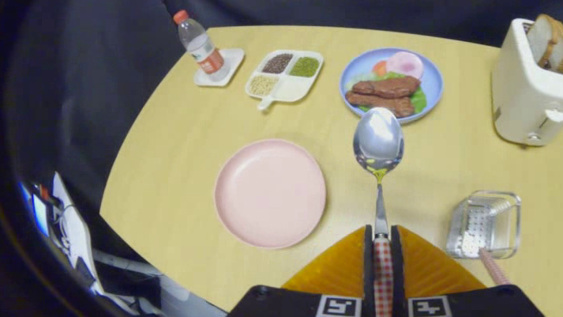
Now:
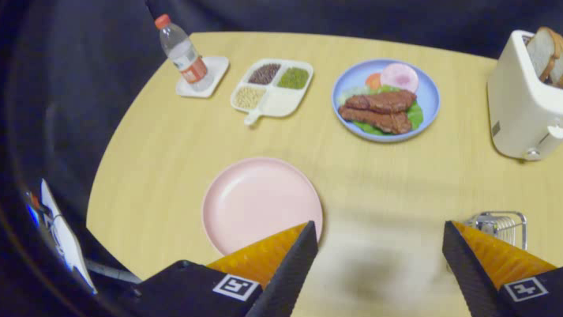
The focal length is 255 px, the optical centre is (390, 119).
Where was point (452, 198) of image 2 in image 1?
[453, 180]
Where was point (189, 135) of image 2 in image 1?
[205, 121]
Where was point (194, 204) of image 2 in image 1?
[207, 184]
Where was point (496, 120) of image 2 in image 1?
[498, 105]
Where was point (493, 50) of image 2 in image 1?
[496, 38]
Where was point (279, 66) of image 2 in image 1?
[291, 56]
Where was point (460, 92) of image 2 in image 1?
[464, 78]
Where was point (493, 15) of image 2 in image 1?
[498, 5]
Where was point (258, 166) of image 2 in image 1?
[269, 147]
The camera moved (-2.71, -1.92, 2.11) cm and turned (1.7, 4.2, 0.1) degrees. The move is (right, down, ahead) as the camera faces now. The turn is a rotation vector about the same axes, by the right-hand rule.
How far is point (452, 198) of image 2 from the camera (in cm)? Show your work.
In image 1: (453, 180)
Lens distortion: too large to triangulate
Estimated depth ≈ 38.8 cm
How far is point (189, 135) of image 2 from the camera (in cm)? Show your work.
In image 1: (205, 121)
Lens distortion: too large to triangulate
Estimated depth ≈ 41.6 cm
